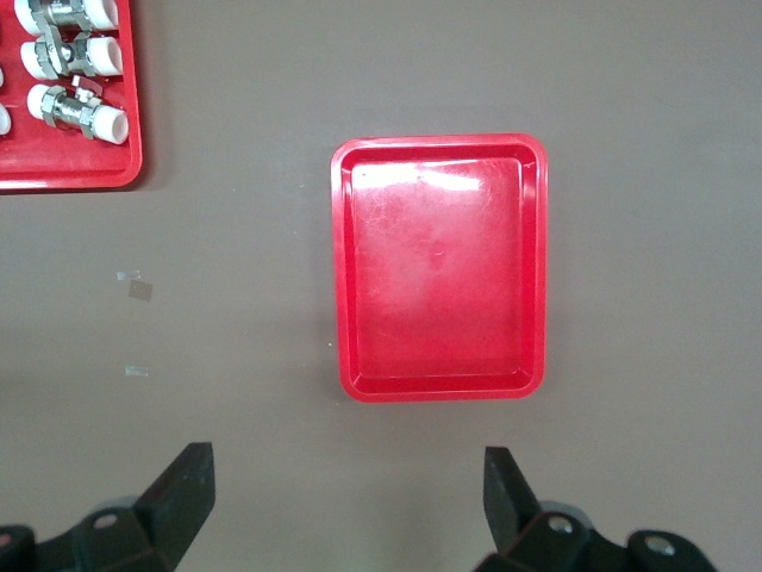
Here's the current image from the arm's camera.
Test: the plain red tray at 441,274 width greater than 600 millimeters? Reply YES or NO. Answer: NO
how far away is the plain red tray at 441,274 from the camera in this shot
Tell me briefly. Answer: In this image, the depth of the plain red tray at 441,274 is roughly 60.1 centimeters.
